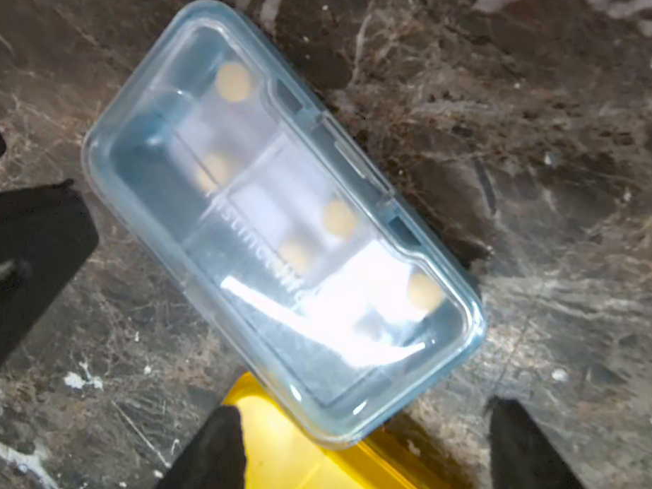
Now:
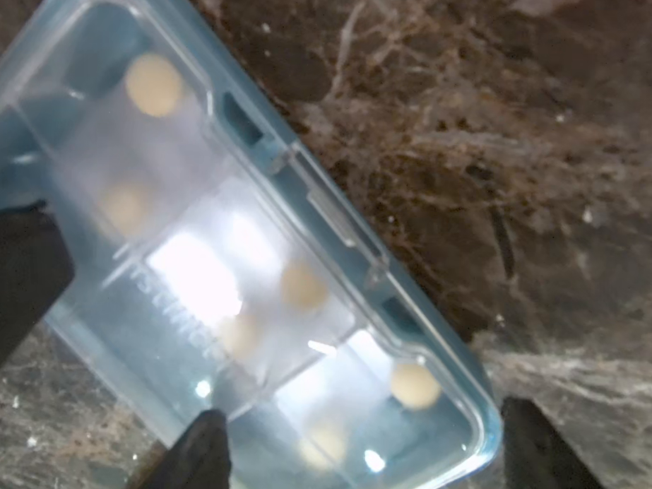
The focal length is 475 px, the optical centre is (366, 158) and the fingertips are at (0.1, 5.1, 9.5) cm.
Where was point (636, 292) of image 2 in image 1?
[594, 220]
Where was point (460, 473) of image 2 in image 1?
[456, 356]
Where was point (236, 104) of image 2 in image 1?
[285, 87]
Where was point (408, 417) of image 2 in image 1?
[420, 318]
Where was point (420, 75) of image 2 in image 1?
[413, 63]
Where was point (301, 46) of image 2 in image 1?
[330, 50]
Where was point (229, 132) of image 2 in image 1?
[281, 105]
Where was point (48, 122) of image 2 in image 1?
[165, 113]
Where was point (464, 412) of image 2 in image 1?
[457, 306]
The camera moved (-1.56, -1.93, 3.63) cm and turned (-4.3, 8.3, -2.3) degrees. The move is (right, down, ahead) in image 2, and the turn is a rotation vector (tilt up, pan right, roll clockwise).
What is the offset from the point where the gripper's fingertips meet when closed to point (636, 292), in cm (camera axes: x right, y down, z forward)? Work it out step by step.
Match in image 1: (594, 220)
Lens distortion: small
Without the rotation = (594, 220) rotated by (4.3, -8.3, 2.3) degrees = (511, 189)
Parallax in x = 511 - 636 = -125 px
Pixels from centre = 511 - 366 = 145 px
Depth = (focal length * move right - pixels from centre * move ahead) / parallax = (475 * (-1.56) - 145 * 3.63) / (-125) = (-741 - 526.35) / (-125) = -1267.35 / (-125) = 10.1 cm
Right of the camera ≈ 5.7 cm
Down from the camera ≈ 2.7 cm
From the fingertips = (right, down, depth) - fingertips = (5.7, 2.7, 10.1) - (0.1, 5.1, 9.5) = (5.6, -2.4, 0.6) cm
Between the fingers? no
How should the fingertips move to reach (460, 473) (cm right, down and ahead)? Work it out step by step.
Match in image 1: (456, 356)
Lens distortion: small
Without the rotation = (456, 356) rotated by (4.3, -8.3, 2.3) degrees = (378, 315)
Parallax in y = 315 - 473 = -158 px
Pixels from centre = 315 - 158 = 157 px
Depth = (focal length * move down - pixels from centre * move ahead) / parallax = (475 * (-1.93) - 157 * 3.63) / (-158) = (-916.75 - 569.91) / (-158) = -1486.66 / (-158) = 9.4 cm
Right of the camera ≈ 1.9 cm
Down from the camera ≈ 5.8 cm
From the fingertips = (right, down, depth) - fingertips = (1.9, 5.8, 9.4) - (0.1, 5.1, 9.5) = (1.8, 0.7, -0.1) cm
Between the fingers? yes
